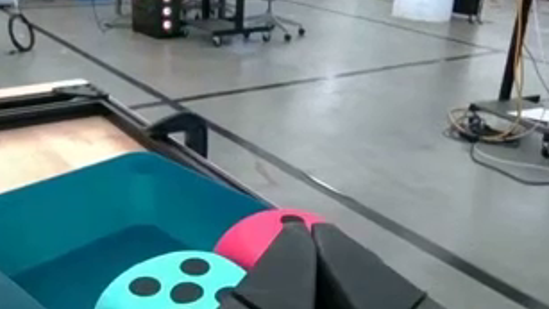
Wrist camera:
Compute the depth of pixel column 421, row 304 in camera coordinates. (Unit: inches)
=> It's about 2.9 in away.
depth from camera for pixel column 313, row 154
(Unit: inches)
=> It's 113.1 in away.
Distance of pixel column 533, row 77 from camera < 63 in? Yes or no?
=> No
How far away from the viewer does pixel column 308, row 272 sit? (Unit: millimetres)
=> Looks like 83 mm.
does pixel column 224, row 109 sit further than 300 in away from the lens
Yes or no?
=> No
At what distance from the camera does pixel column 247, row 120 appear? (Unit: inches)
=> 126.9 in from the camera.
